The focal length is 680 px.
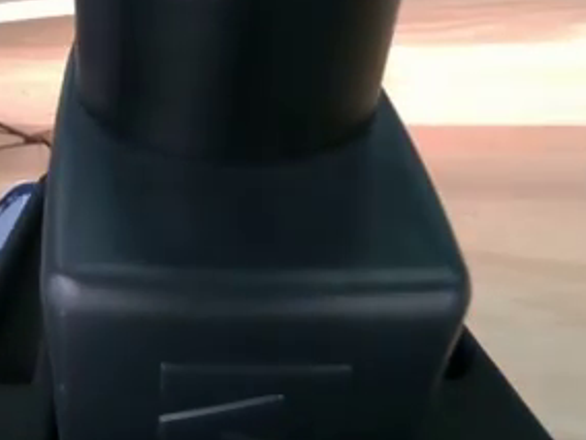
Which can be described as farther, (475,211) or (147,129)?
(475,211)

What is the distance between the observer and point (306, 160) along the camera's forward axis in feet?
0.222

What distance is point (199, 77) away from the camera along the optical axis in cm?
6.0

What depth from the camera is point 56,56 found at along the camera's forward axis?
2.472 ft

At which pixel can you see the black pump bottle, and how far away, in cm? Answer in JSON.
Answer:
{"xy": [240, 246], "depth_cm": 5.8}

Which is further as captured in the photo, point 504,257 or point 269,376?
point 504,257

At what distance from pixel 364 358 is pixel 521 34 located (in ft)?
1.902

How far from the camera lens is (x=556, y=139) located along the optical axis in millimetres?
598

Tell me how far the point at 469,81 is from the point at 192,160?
0.589m

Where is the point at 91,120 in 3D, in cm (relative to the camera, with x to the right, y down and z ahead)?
(-2.1, -1.0, 6.8)

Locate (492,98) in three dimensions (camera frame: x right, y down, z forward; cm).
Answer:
(16.4, -10.5, 62.4)

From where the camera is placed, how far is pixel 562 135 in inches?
23.64

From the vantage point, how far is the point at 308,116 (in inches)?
2.54

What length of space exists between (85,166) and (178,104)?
0.036 ft

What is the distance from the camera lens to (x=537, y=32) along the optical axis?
586mm

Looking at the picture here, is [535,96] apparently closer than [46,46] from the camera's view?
Yes

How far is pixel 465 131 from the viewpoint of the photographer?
24.76 inches

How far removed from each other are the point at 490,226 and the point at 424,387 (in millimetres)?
446
